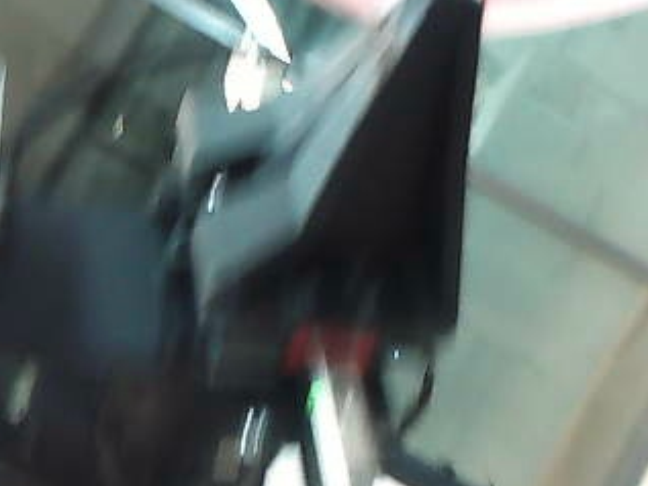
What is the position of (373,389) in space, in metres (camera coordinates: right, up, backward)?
(0.011, -0.032, -0.207)

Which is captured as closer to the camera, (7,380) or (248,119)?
(248,119)

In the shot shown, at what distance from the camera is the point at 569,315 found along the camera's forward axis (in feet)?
9.003

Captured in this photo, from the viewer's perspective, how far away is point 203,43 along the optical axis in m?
3.153

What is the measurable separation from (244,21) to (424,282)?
2.971 m

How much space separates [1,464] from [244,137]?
12.4cm

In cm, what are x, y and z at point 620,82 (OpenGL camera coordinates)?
(89.3, 48.4, -270.4)

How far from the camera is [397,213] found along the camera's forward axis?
200 mm

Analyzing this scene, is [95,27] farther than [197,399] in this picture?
Yes

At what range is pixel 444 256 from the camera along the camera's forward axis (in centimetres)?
20.3

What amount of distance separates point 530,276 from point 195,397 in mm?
2592

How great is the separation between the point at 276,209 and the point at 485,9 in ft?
0.198

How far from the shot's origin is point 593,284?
273.8 centimetres

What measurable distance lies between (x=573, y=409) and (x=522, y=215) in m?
0.604

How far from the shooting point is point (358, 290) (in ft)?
0.676

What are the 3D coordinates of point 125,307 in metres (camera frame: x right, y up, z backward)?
(-0.046, -0.015, -0.234)

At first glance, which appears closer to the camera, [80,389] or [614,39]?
[80,389]

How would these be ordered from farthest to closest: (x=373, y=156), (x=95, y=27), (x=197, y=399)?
(x=95, y=27)
(x=197, y=399)
(x=373, y=156)

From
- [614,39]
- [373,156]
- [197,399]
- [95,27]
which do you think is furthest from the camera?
[95,27]

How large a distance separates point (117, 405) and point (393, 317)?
0.286ft

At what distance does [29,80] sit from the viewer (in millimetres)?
3287

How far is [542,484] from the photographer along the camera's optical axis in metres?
2.781

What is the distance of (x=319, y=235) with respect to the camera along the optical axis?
196 millimetres
